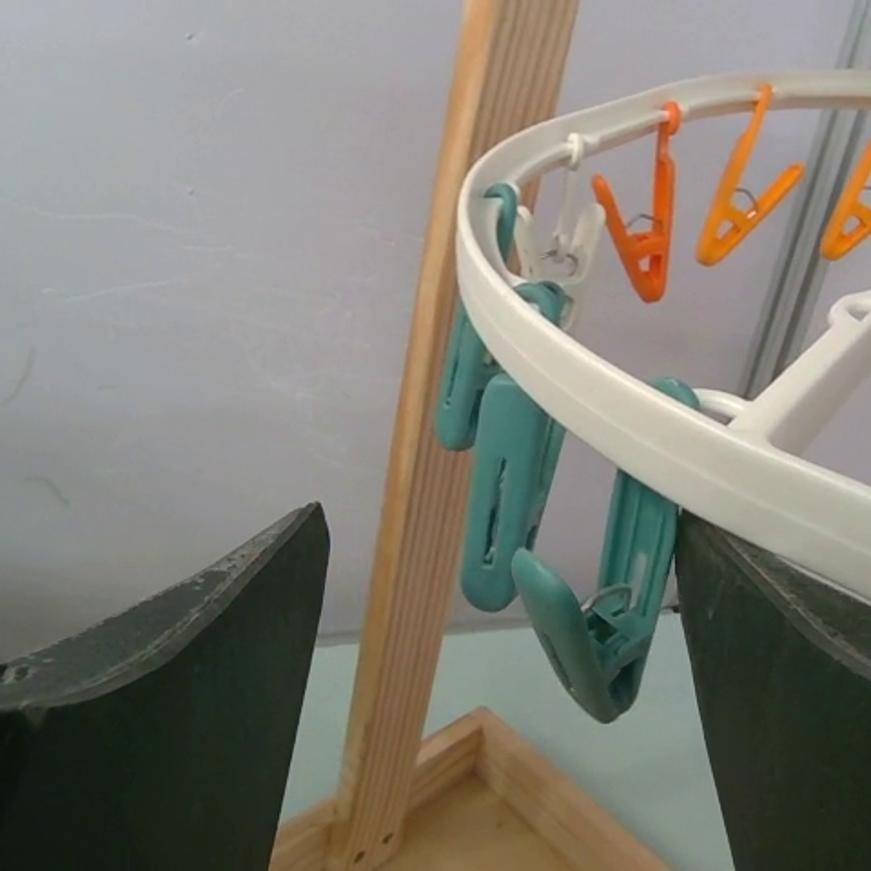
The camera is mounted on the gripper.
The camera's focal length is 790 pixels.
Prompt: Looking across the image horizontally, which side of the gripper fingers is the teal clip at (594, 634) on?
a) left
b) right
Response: b) right

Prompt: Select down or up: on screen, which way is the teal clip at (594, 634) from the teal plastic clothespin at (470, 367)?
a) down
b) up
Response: a) down

